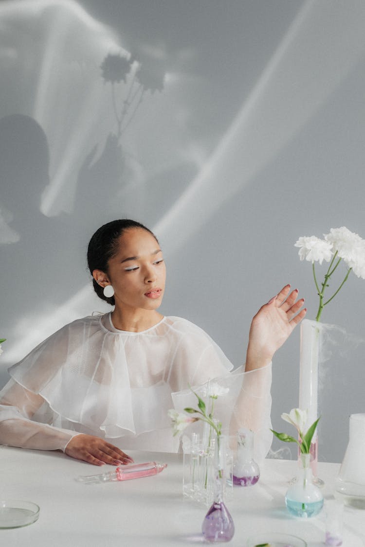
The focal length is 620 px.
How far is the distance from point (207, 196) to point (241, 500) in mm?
1805

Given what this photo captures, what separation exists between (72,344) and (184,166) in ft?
3.71

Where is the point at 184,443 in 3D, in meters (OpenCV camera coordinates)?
(0.00, 0.39, 1.41)

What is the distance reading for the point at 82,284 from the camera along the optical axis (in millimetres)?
3045

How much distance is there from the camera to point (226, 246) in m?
2.86

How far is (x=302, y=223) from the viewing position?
2770 mm

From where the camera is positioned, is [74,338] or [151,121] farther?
[151,121]

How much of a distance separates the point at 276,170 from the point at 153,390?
1.24 metres

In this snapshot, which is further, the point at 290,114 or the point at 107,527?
the point at 290,114

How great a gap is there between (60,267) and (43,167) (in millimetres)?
502

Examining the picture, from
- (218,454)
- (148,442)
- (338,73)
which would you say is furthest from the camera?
(338,73)

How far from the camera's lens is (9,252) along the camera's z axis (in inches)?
122

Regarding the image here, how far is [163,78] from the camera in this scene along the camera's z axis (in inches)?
116

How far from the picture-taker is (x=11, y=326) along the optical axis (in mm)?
3111

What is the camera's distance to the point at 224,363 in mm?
2125

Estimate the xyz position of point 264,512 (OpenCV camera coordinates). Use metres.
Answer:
(0.16, 0.47, 1.22)

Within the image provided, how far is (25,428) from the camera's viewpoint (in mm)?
1793

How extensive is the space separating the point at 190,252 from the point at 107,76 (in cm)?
96

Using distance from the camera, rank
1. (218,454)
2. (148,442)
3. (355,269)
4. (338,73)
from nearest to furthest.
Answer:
1. (218,454)
2. (355,269)
3. (148,442)
4. (338,73)

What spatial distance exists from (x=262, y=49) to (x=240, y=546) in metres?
2.34

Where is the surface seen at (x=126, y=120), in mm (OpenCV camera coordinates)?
(-270, -737, 2982)

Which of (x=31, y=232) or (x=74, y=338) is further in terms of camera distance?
(x=31, y=232)

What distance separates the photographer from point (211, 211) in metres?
2.88
